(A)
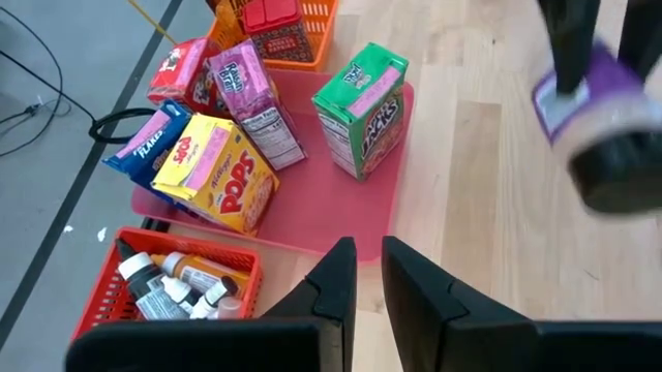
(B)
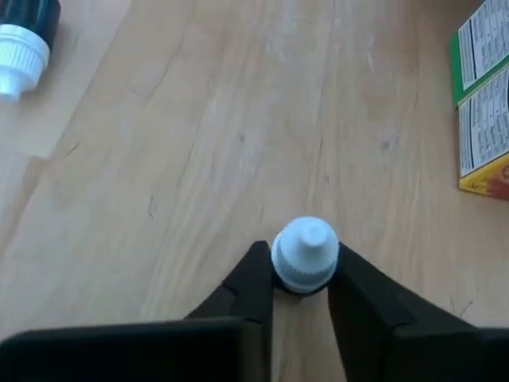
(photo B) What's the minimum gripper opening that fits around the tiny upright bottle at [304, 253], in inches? 0.7
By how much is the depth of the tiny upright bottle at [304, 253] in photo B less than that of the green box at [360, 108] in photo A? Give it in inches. 7.1
